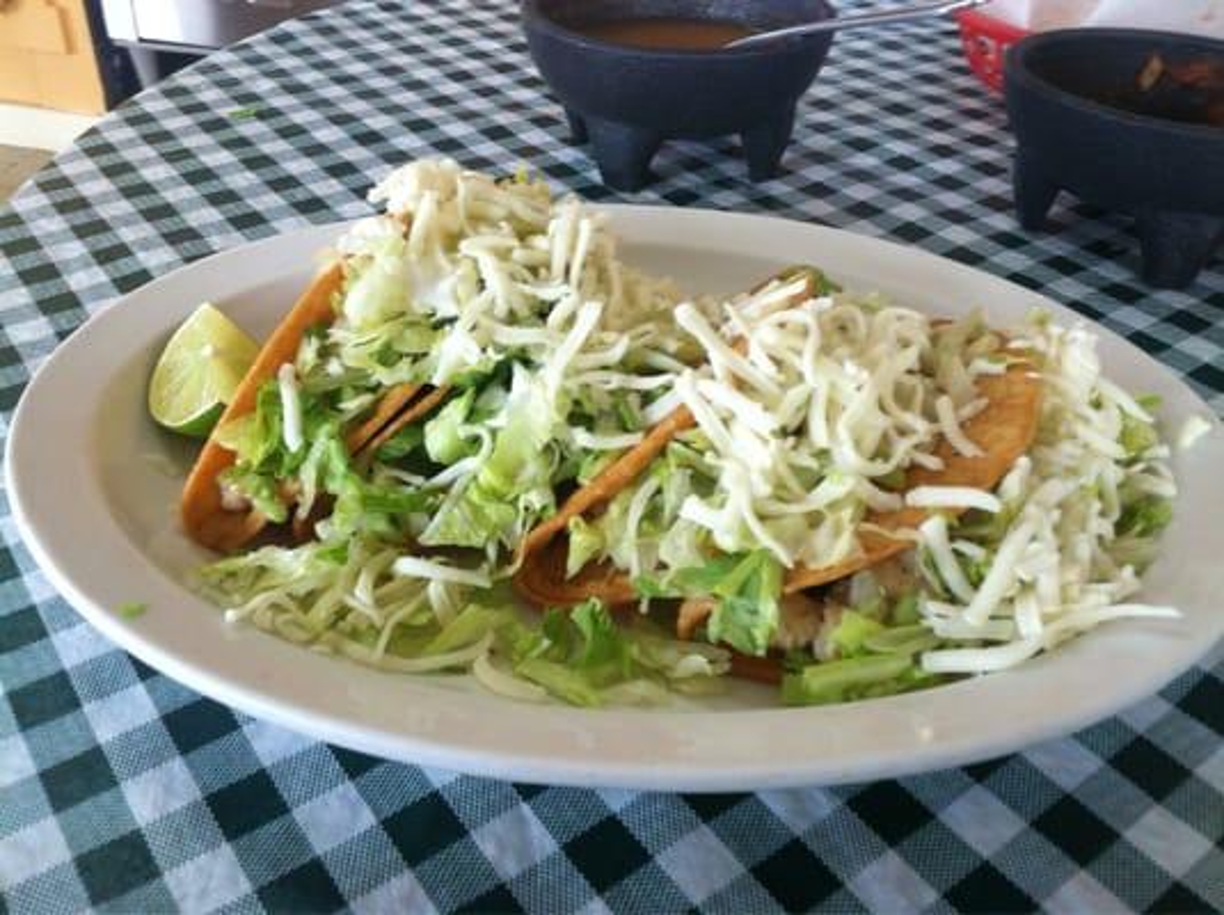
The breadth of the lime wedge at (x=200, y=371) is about 2.3 cm.
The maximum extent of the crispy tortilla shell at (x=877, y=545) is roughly 13.9 cm.
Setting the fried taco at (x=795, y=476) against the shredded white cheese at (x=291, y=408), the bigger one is the fried taco.
